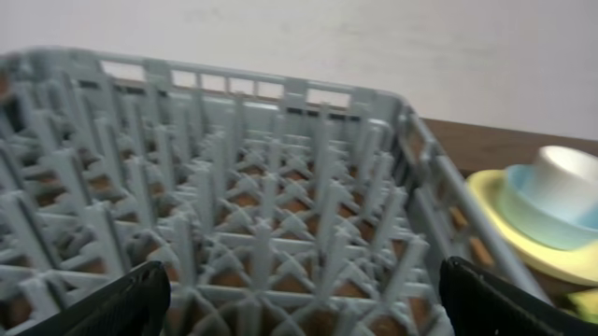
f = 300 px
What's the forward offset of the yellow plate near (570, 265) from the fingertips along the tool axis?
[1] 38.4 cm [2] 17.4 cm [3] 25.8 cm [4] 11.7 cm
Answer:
2
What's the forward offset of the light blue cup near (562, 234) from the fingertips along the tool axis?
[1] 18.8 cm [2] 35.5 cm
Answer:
1
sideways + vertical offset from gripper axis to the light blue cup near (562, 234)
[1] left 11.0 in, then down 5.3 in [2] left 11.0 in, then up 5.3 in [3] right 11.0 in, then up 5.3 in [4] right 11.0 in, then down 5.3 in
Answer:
4
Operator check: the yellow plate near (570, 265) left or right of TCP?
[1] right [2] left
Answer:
1
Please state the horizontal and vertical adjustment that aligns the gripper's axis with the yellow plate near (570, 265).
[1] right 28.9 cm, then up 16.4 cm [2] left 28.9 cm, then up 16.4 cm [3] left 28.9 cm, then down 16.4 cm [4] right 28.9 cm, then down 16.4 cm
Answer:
4
